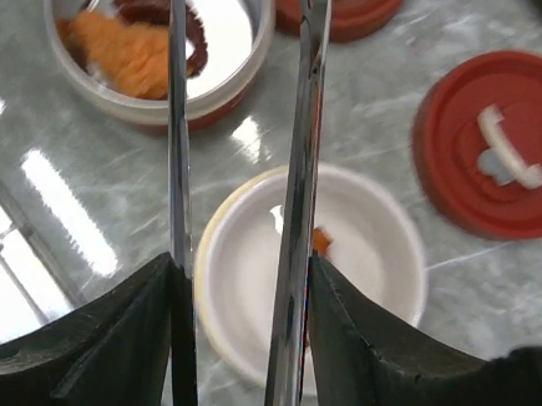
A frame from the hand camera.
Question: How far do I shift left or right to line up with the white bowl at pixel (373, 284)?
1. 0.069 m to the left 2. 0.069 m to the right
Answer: 2. 0.069 m to the right

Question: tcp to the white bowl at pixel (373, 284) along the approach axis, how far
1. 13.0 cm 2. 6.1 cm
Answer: 2. 6.1 cm

